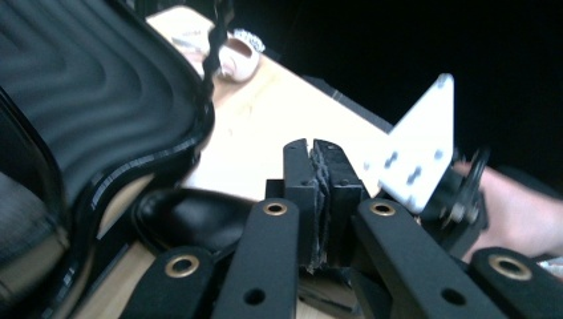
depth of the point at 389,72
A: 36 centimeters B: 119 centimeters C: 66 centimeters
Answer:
B: 119 centimeters
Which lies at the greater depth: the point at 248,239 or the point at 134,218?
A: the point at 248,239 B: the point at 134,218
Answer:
B: the point at 134,218
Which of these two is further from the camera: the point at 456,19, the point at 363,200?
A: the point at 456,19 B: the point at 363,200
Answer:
A: the point at 456,19
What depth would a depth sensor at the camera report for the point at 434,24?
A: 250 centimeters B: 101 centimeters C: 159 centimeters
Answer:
B: 101 centimeters
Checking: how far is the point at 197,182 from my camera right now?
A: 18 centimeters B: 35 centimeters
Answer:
B: 35 centimeters
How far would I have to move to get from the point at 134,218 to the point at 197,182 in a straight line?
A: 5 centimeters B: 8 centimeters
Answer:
B: 8 centimeters
